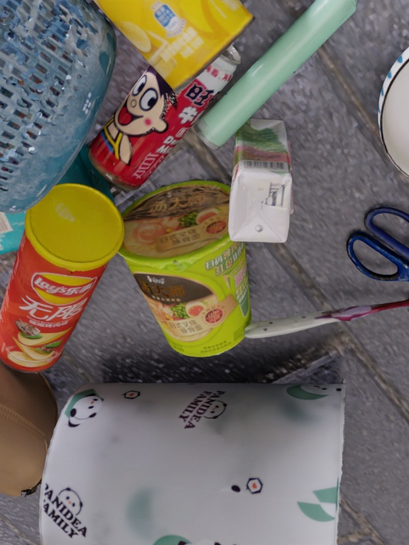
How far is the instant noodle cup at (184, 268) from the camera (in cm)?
58.9
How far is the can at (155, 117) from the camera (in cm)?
53.5
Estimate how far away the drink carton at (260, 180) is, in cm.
52.1
